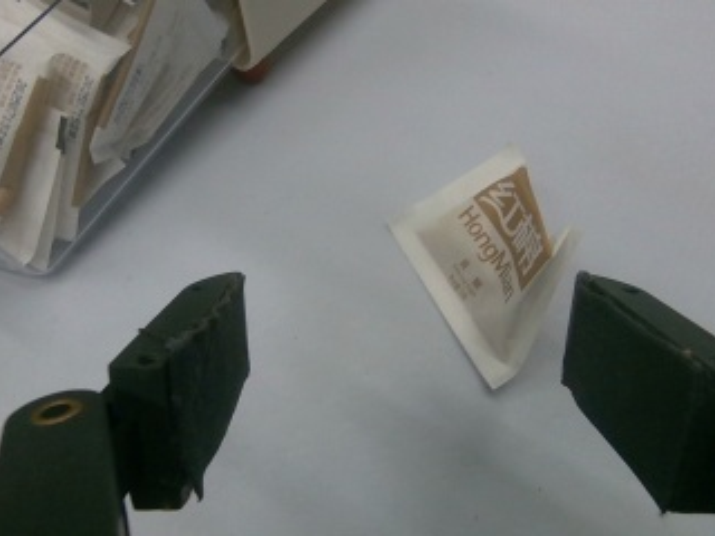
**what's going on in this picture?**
a gripper with two dark jaws is over a white surface with a small packet between them, and a clear container full of similar packets sits in the top left corner.

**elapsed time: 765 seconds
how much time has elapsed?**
765 seconds

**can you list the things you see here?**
small packets, a clear container, dark gripper jaws, a white surface

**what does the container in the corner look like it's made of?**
it looks like clear plastic.

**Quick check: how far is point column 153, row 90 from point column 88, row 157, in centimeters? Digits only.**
3.1

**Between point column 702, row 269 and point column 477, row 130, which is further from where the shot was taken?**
point column 477, row 130

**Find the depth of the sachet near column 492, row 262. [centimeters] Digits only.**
14.7

